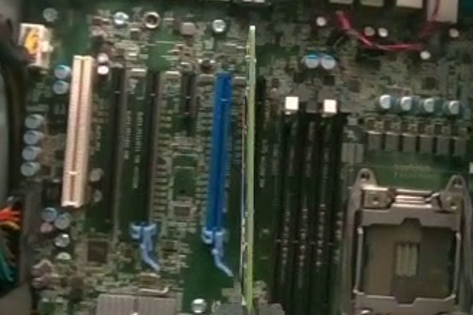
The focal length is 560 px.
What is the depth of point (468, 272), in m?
0.331
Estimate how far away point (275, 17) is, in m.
0.336
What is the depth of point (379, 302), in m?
0.327
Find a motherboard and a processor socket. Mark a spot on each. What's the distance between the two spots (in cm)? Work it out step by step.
Motherboard: at (341, 154), depth ≈ 33.2 cm
Processor socket: at (403, 251), depth ≈ 33.0 cm
Gap in the image plane ≈ 6.8 cm
Depth gap = 33.2 - 33.0 = 0.2 cm
Total distance = √(gap in the image plane² + depth gap²) = √(6.8² + 0.2²) = 6.8 cm
